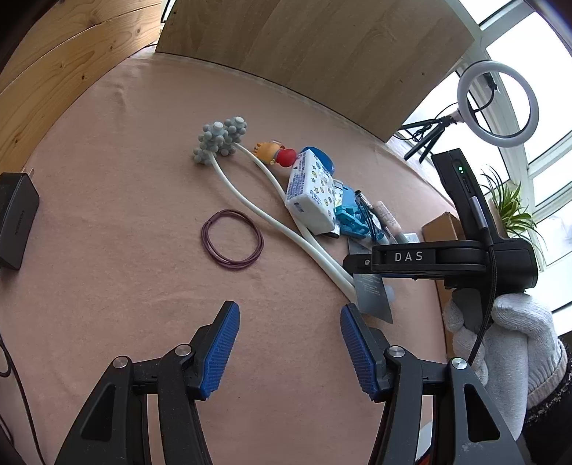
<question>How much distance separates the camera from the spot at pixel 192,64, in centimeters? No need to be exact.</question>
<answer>The spot at pixel 192,64 sits about 28 cm away.</answer>
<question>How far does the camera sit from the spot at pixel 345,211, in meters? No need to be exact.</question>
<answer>0.25 m.</answer>
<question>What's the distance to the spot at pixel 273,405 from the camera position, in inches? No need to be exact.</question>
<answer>5 in from the camera.</answer>
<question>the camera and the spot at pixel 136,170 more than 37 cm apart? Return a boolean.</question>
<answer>false</answer>
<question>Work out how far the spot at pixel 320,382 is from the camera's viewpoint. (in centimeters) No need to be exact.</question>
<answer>It's about 16 cm away.</answer>
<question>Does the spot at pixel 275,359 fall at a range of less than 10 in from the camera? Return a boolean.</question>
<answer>true</answer>
